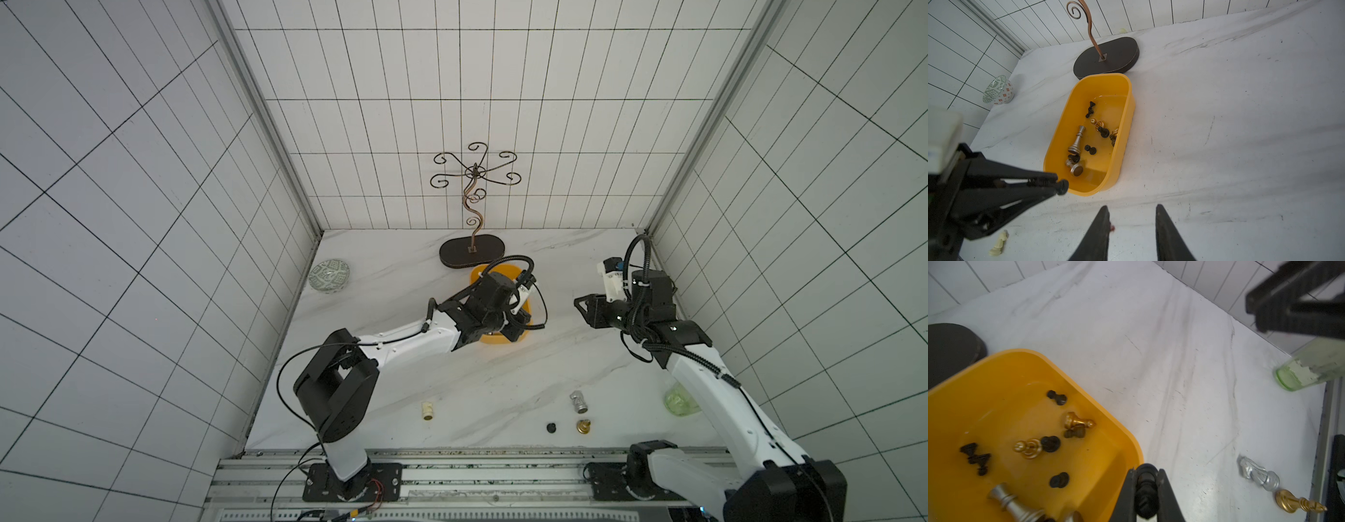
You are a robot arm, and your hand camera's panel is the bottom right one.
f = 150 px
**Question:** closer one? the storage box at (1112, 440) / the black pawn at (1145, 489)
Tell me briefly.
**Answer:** It looks like the black pawn is nearer.

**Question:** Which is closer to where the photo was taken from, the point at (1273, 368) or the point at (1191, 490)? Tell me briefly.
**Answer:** The point at (1191, 490) is closer to the camera.

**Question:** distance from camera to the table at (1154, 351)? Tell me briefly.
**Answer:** I'd estimate 30.5 centimeters.

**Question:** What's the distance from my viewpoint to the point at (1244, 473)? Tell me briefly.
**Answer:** 22.9 centimeters from the camera.

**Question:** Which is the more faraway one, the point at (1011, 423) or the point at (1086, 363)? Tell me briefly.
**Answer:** My answer is the point at (1086, 363).

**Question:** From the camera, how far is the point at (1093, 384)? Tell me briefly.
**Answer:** About 25.9 centimeters from the camera.

